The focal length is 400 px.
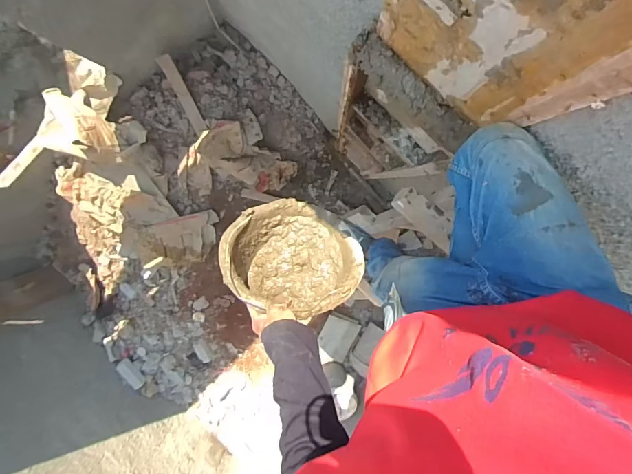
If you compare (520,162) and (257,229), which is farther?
(257,229)

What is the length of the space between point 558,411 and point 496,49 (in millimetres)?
468

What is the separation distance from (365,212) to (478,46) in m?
0.783

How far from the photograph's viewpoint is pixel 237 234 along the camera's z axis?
74.1 centimetres

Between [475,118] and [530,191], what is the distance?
22.9cm

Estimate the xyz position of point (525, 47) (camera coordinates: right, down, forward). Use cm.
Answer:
(25.7, -23.3, 49.3)

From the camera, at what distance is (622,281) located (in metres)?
0.842

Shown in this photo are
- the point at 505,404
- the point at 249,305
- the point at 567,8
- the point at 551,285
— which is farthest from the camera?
the point at 249,305

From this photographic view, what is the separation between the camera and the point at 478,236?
676 mm

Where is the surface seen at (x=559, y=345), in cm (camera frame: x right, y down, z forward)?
(22.5, 10.0, 37.2)

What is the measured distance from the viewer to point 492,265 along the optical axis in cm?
65.2

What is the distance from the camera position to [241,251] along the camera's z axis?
770 millimetres

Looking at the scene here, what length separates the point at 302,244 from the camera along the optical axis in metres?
0.822

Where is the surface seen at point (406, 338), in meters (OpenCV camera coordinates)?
(0.125, 0.141, 0.557)

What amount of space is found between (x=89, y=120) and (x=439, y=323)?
2.610m

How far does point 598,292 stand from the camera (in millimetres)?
522

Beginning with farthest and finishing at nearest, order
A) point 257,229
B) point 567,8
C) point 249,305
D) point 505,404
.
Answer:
point 257,229, point 249,305, point 567,8, point 505,404

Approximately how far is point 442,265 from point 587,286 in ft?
0.878

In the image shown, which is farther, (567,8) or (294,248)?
(294,248)

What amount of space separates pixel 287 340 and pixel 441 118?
22.23 inches

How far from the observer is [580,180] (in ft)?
2.158

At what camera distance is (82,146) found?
2.503 meters
